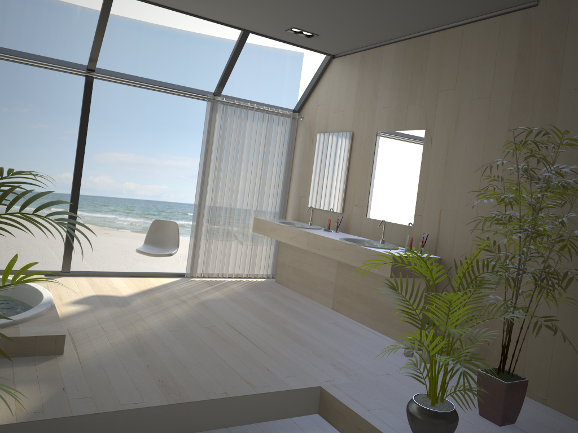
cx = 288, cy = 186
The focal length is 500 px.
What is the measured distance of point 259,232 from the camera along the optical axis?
18.9 feet

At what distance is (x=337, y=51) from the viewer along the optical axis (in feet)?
18.2

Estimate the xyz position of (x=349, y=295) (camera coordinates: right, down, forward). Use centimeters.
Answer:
(59, 106, 487)

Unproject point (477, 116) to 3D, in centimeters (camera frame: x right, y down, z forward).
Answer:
(149, -55, 395)

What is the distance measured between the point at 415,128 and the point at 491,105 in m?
0.80

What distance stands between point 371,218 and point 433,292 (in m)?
1.06

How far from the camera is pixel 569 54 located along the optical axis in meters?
3.36

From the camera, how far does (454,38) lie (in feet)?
13.9

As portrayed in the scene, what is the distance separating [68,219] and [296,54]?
50.2ft

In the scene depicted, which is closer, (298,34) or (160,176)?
(298,34)

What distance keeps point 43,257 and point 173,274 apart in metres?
10.5

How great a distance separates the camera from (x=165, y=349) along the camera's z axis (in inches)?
134

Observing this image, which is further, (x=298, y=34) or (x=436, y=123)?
(x=298, y=34)

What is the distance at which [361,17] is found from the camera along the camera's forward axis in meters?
4.40

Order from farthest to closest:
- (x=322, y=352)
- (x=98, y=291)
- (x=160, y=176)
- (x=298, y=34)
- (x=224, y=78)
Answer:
(x=160, y=176), (x=224, y=78), (x=298, y=34), (x=98, y=291), (x=322, y=352)

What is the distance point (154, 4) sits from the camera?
4.71 meters

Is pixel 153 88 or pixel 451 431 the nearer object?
pixel 451 431

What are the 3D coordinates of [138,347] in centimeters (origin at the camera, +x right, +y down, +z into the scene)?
(-101, 109, 337)

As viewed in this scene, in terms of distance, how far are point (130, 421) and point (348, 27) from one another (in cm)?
373

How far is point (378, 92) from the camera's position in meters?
5.03

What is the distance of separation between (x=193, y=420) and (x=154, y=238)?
9.22ft

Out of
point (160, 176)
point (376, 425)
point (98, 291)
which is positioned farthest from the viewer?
point (160, 176)

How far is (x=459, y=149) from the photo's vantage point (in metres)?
4.07
